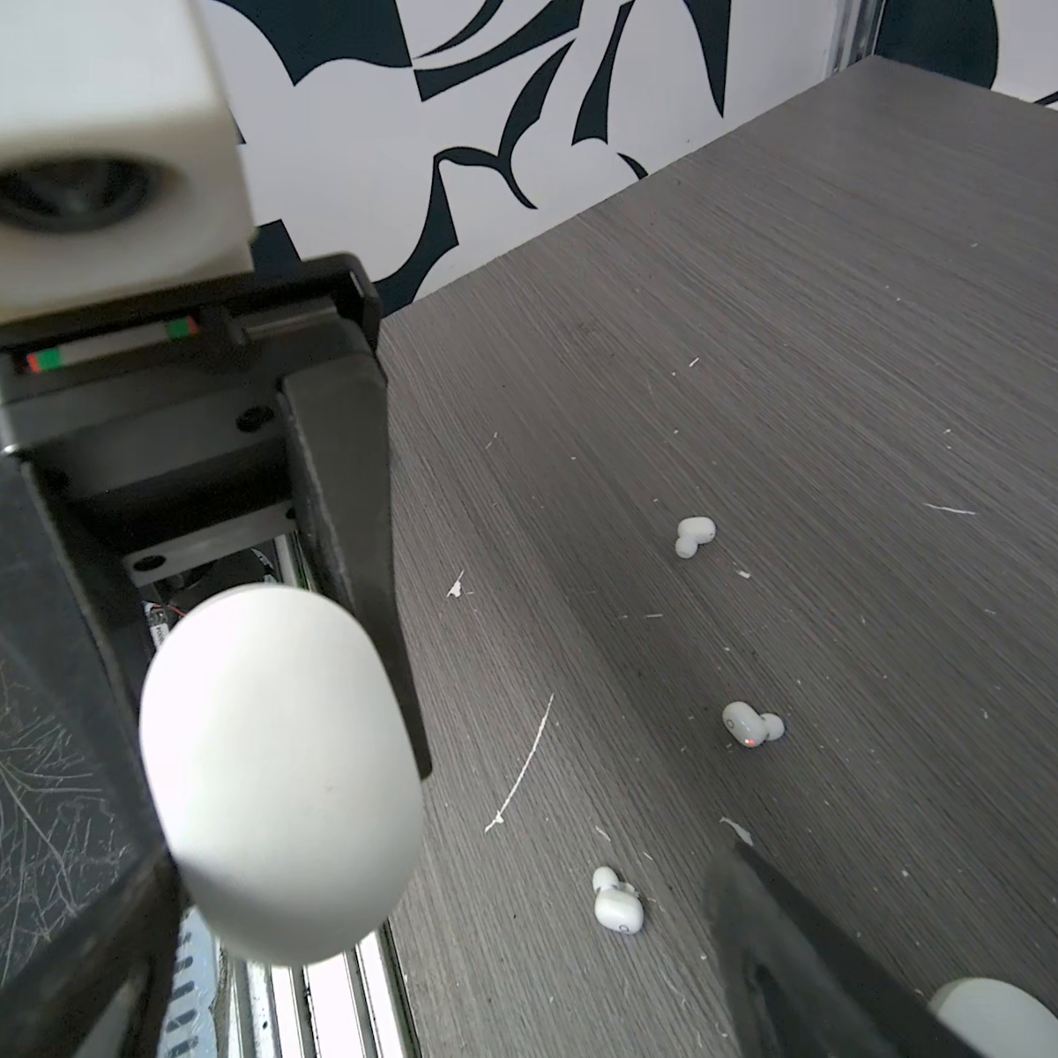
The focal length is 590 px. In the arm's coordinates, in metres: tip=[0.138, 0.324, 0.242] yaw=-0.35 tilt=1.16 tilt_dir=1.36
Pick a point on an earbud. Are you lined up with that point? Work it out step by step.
Earbud: pixel (756, 729)
Where the gripper would land, going straight down: (594, 977)
Error right in the picture ≈ 0.095 m
Error up in the picture ≈ 0.091 m
Picture right, in the arm's axes = (cos(yaw), sin(yaw)) = (cos(-0.35), sin(-0.35)) = (0.939, -0.343)
Picture up, in the arm's axes = (-sin(yaw), cos(yaw)) = (0.343, 0.939)
Move = error right · picture right + error up · picture up = 0.095 · (0.939, -0.343) + 0.091 · (0.343, 0.939) = (0.120, 0.053) m
Target = tip + move = (0.138, 0.324) + (0.120, 0.053) = (0.258, 0.377) m
Distance to move = √(0.120² + 0.053²) = 0.131 m
Lined up (within 0.02 m)? 0.131 ≥ 0.02, so no
